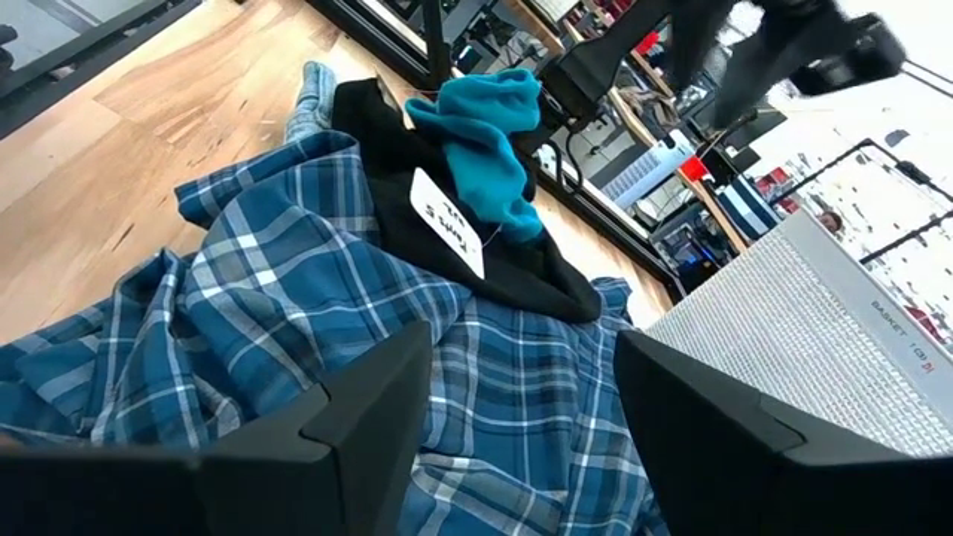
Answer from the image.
For the fingers to point straight at the teal cloth at x=484, y=109, how much horizontal and vertical travel is needed (cm)? Round it. Roughly 0 centimetres left and 4 centimetres up.
With a tolerance of 3.8 centimetres, is the gripper pointed at the plaid shirt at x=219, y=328? Return a boolean. False
Ignoring left-right and up-down, how far ahead of the fingers along the gripper's axis is the plaid shirt (cm)? Round it. Roughly 4 centimetres.
Along the tool's pointing axis, how far past the tip is the teal cloth at x=484, y=109 (cm)? Round it. 20 centimetres along the approach axis.
